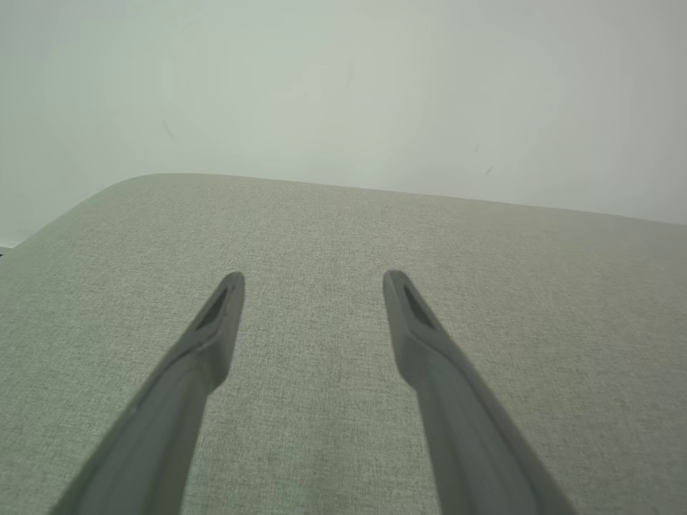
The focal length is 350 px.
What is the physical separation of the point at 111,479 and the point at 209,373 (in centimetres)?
3.1

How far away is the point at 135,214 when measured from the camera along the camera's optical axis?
0.36 meters

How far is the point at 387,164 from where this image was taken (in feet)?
2.16

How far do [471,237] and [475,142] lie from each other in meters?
0.34

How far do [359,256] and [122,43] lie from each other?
57.0 cm

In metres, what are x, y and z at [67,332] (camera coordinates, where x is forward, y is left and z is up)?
(0.218, 0.190, -0.051)

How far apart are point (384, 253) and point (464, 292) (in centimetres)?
7.7

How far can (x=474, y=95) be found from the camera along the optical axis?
602mm

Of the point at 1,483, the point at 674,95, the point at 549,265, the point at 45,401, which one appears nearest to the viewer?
the point at 1,483

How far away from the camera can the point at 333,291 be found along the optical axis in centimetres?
27.2

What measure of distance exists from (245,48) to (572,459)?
0.65 meters

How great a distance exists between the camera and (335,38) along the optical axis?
1.828 feet

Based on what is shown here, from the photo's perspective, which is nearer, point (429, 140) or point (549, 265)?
point (549, 265)

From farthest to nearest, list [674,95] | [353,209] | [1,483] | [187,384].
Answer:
[674,95], [353,209], [1,483], [187,384]

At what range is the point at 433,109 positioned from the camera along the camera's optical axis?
24.10 inches

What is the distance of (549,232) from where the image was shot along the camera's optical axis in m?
0.41

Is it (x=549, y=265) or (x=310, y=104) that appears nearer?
(x=549, y=265)

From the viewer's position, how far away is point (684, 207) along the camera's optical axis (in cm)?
70.0

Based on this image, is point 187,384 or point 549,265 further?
point 549,265

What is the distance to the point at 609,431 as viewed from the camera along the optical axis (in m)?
0.21

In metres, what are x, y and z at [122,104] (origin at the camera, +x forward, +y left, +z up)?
(0.593, 0.397, 0.278)

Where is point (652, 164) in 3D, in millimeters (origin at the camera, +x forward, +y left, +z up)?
(659, -554, 166)

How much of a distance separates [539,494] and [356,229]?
0.31m
